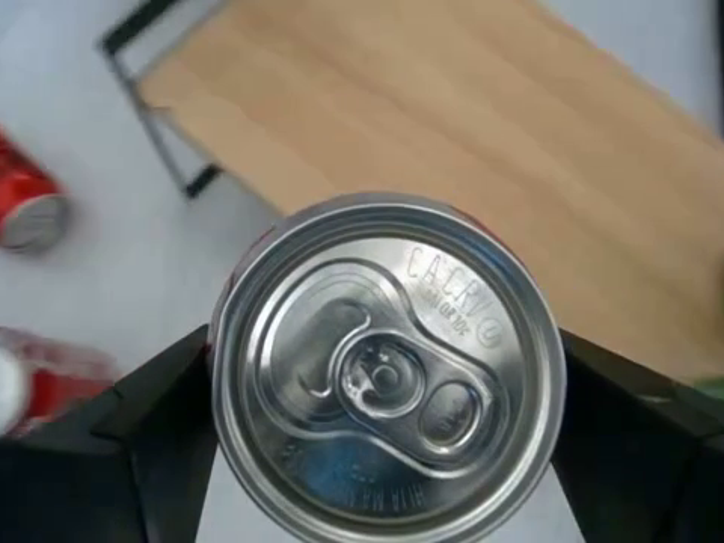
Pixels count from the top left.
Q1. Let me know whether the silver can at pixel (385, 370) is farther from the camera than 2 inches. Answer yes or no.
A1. Yes.

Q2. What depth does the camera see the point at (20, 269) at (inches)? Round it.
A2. It's roughly 14 inches from the lens.

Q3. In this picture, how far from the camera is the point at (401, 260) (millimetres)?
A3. Around 80 millimetres.

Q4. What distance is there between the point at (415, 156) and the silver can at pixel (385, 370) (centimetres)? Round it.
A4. 20 centimetres

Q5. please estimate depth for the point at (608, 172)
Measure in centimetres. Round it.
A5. It's roughly 27 centimetres from the lens.

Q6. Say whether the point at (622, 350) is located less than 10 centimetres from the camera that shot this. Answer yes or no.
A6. No.

